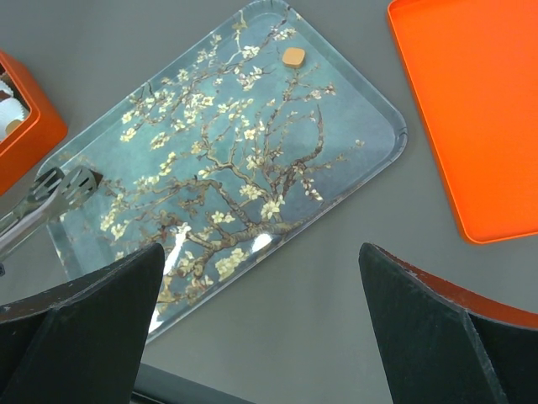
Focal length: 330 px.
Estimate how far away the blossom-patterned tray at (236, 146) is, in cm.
42.3
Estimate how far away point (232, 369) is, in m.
0.362
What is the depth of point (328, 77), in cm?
42.1
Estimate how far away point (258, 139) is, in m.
0.420
